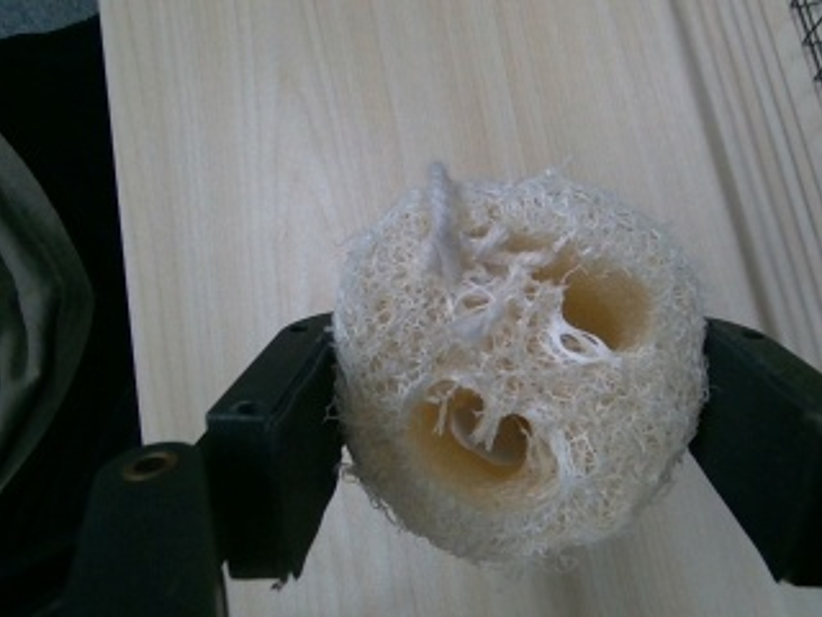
Set the gripper width for the pale loofah sponge at 520,320: how wide is it?
Options: 15.3 cm | 10.6 cm | 5.0 cm | 7.3 cm
Answer: 5.0 cm
Let me know the depth of the pale loofah sponge at 520,320.
Options: 7.3 cm | 11.3 cm
Answer: 7.3 cm
